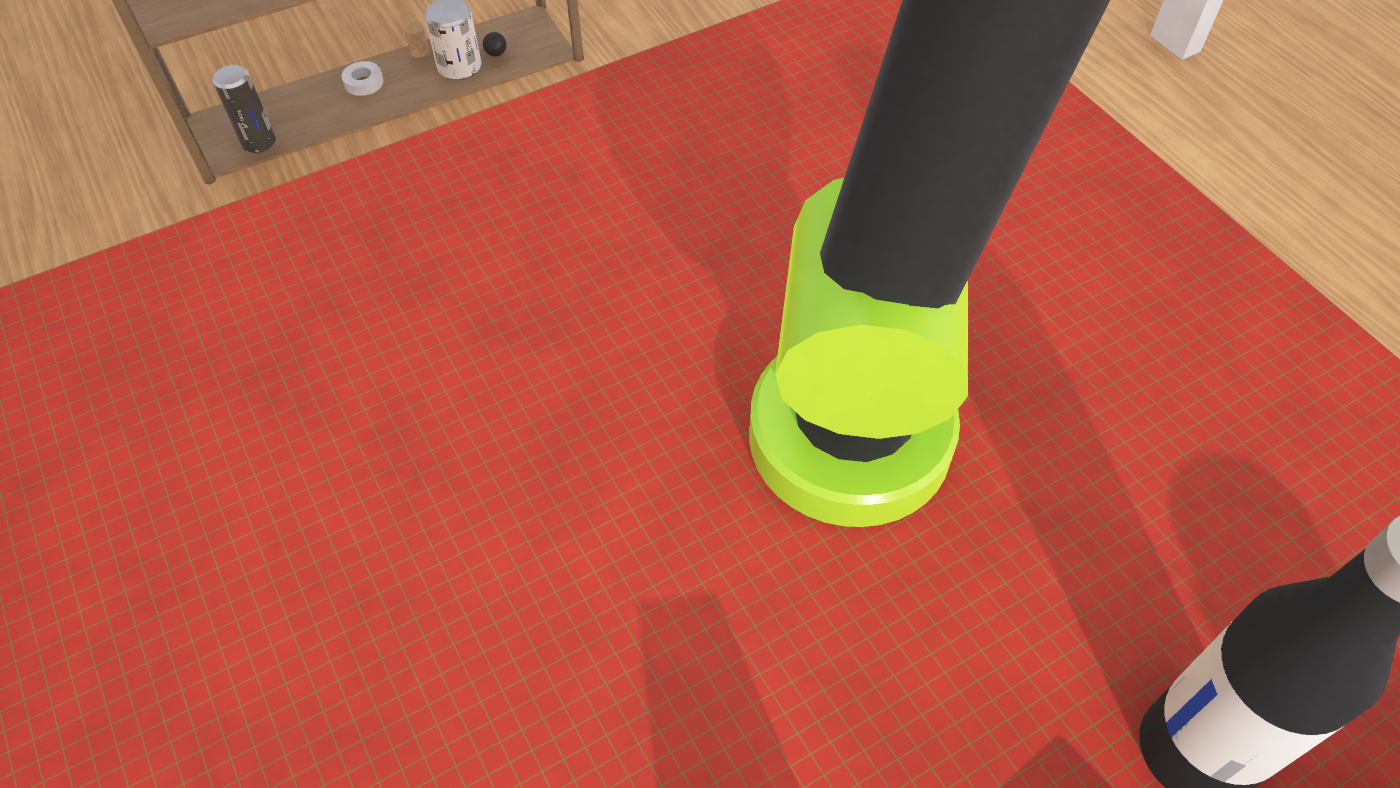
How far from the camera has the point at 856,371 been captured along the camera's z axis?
0.551 metres

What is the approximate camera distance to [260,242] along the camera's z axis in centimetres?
79.9

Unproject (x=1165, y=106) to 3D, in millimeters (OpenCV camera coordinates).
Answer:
(757, -468, 1786)

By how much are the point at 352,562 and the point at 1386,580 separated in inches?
20.52

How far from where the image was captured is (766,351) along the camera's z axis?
739mm

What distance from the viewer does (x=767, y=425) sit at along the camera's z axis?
66.3 cm

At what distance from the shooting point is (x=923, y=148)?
453 mm

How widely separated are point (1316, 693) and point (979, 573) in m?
0.214

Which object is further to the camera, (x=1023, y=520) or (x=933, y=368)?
(x=1023, y=520)

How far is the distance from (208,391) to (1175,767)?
61.8 centimetres

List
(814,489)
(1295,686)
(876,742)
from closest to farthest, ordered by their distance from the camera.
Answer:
1. (1295,686)
2. (876,742)
3. (814,489)

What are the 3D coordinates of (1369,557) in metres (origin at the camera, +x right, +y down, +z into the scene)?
(0.249, 0.061, 0.408)

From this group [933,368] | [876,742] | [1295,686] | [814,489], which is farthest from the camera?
[814,489]

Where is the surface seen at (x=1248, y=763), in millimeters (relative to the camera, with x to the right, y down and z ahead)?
(255, 172, 511)

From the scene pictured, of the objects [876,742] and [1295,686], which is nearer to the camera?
[1295,686]

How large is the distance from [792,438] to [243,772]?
0.352 m

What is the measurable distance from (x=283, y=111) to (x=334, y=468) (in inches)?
50.55

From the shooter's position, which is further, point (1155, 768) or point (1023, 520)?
point (1023, 520)

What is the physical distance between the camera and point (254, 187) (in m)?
1.689

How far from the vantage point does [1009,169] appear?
1.514 feet

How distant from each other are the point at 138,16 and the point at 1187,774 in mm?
1597

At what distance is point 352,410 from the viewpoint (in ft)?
2.340

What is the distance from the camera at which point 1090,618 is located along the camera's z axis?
0.628 metres
